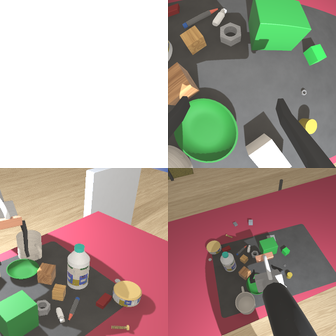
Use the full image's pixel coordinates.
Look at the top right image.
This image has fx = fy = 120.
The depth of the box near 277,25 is 15.2 centimetres.
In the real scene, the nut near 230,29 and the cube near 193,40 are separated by 7.7 centimetres, point to point.
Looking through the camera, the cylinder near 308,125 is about 18.5 centimetres away.
